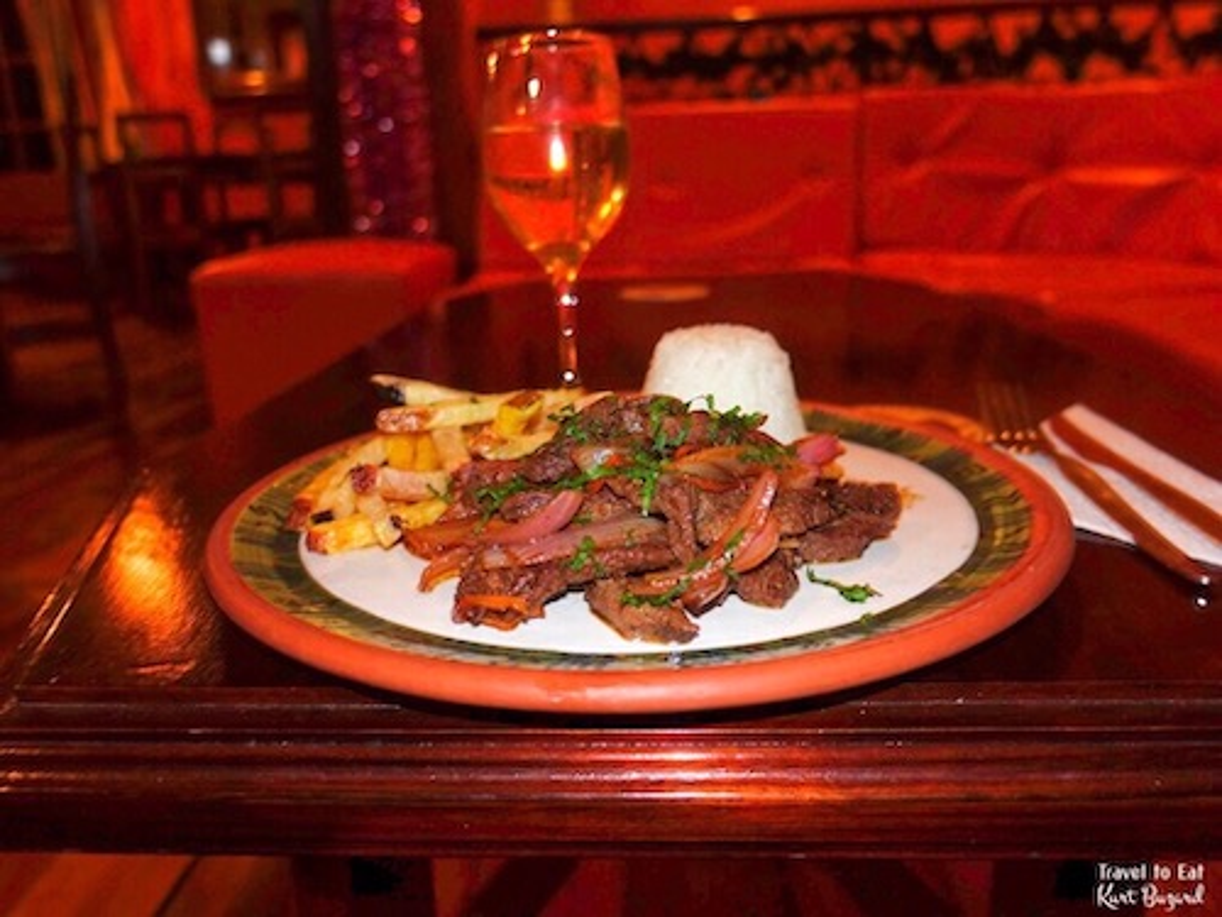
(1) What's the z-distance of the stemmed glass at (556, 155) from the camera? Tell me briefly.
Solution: It's roughly 836 millimeters from the lens.
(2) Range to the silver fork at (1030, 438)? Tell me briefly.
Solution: Looks like 781 millimeters.
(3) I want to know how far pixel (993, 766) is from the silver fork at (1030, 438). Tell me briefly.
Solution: Just about 263 millimeters.
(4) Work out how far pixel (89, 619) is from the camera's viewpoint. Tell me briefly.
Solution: Estimated at 619 millimeters.
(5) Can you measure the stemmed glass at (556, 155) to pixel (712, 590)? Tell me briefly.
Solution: Just about 325 millimeters.
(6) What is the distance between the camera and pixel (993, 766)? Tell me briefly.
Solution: 546 millimeters, roughly.
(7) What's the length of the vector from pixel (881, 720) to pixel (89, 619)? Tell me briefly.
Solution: Straight line: 260 millimeters.
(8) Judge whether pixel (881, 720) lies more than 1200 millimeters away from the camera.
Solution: No
